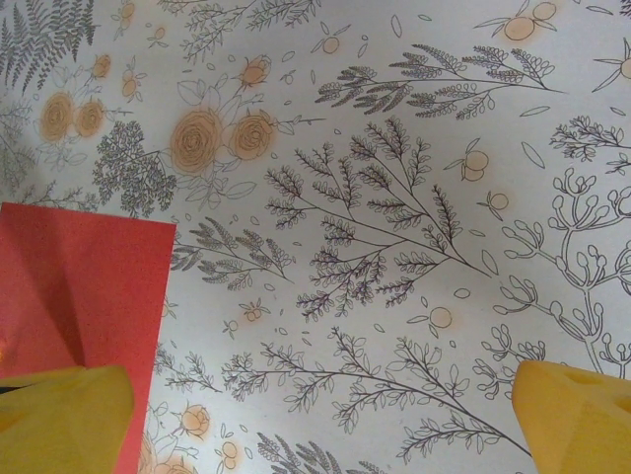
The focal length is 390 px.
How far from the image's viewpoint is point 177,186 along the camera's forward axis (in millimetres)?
237

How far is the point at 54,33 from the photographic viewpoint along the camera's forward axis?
312mm

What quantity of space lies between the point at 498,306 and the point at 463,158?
0.214 ft

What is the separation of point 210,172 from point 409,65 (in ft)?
0.408

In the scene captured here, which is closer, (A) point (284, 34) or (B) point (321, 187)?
(B) point (321, 187)

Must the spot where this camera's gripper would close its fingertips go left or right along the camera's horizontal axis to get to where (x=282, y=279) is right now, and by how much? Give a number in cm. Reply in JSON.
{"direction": "left", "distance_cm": 2.0}

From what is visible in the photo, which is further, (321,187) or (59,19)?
(59,19)

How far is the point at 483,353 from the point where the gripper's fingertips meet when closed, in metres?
0.094

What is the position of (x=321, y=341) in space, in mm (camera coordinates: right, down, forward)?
(2, 51, 187)

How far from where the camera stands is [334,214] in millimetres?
192

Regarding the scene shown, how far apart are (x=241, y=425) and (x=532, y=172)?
0.185 m

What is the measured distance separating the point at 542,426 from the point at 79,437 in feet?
0.315

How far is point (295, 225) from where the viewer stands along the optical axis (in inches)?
7.90

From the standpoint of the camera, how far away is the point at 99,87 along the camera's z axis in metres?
0.280

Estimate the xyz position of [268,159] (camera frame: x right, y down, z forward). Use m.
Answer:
(-0.027, -0.042, 0.212)

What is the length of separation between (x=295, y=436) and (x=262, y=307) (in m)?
0.065

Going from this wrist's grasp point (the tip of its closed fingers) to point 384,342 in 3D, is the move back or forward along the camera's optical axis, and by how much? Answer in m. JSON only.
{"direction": "forward", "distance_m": 0.082}

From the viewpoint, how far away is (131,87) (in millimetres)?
266

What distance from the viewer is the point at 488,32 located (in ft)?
0.562

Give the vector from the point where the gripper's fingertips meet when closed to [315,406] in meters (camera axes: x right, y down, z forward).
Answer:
(-0.002, 0.046, 0.092)

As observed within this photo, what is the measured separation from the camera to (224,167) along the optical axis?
8.81 inches

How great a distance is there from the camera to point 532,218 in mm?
156

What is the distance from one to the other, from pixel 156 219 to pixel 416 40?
0.180m

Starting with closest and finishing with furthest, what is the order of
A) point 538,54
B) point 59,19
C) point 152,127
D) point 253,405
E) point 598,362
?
point 598,362 < point 538,54 < point 253,405 < point 152,127 < point 59,19

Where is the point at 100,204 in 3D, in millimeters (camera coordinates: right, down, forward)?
(-152, -22, 265)

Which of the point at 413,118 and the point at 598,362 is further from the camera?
the point at 413,118

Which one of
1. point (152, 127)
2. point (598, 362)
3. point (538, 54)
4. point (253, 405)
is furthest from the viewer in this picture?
point (152, 127)
